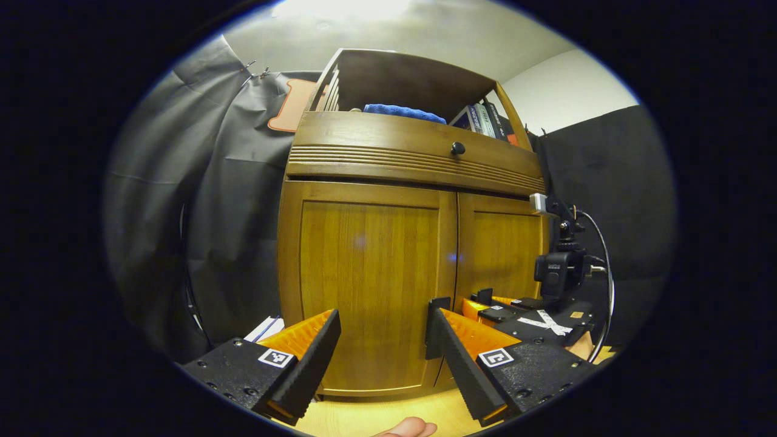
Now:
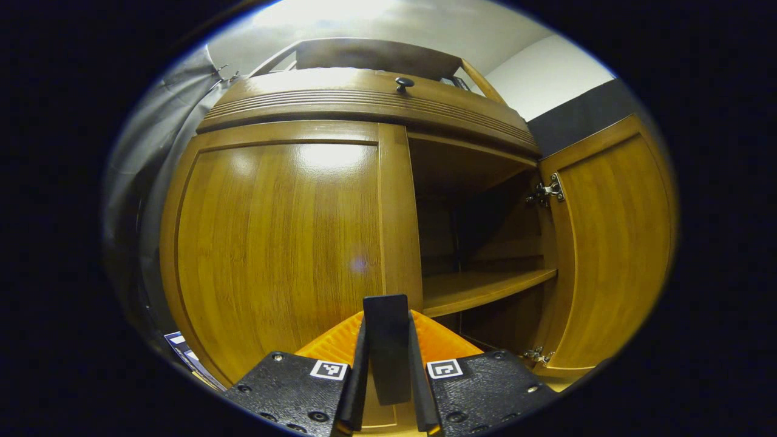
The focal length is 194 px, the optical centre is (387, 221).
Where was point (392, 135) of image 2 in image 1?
[447, 202]
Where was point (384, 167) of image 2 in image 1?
[442, 230]
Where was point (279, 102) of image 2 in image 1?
[362, 161]
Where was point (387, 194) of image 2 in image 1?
[441, 244]
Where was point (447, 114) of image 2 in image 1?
[483, 176]
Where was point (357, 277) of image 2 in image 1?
[421, 289]
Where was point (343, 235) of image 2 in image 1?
[416, 267]
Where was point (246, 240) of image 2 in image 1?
[359, 271]
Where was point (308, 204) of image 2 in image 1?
[397, 251]
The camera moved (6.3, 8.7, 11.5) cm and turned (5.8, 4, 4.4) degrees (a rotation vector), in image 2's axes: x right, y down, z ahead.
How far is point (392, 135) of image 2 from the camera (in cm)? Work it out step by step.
Match in image 1: (447, 202)
Lens distortion: too large to triangulate
Depth ≈ 17.7 cm
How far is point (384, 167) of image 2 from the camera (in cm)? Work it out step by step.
Match in image 1: (442, 230)
Lens distortion: too large to triangulate
Depth ≈ 16.6 cm
